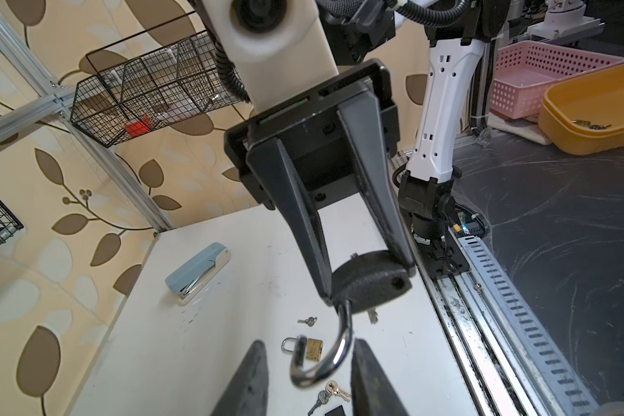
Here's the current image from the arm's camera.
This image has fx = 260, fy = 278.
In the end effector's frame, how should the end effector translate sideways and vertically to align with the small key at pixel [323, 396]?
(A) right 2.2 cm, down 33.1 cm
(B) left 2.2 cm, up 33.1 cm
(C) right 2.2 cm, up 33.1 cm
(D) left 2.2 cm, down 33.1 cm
A
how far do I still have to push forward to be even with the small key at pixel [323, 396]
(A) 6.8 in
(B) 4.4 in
A
